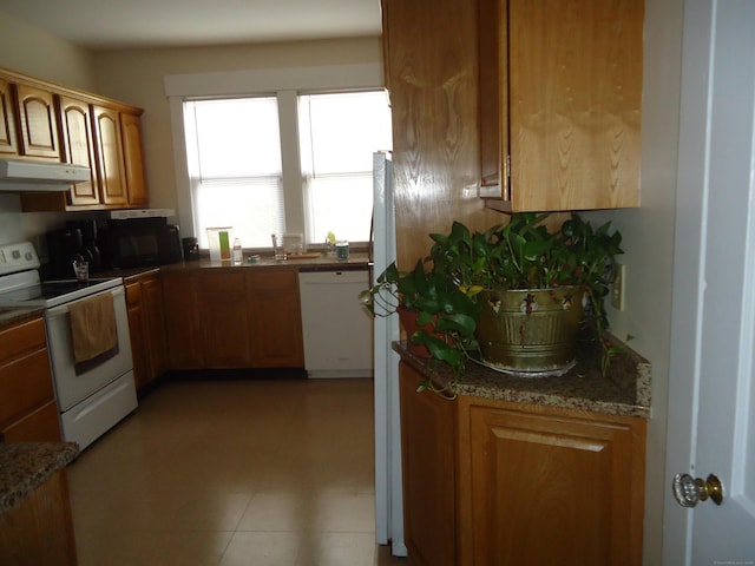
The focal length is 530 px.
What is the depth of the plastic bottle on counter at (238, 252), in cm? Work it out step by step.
Edge pixels: (237, 237), (238, 264)
Real size: about 22.1 cm
Size in the image = sqrt((238 - 237)^2 + (264 - 237)^2) = 27 px
Distance from the camera = focal length * real size / size in the image = 530 * 22.1 / 27 = 433.8 cm
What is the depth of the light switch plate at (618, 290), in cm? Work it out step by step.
Edge pixels: (619, 263), (617, 309)
Real size: about 12.3 cm
Size in the image = sqrt((619 - 617)^2 + (309 - 263)^2) = 46 px
Distance from the camera = focal length * real size / size in the image = 530 * 12.3 / 46 = 141.7 cm
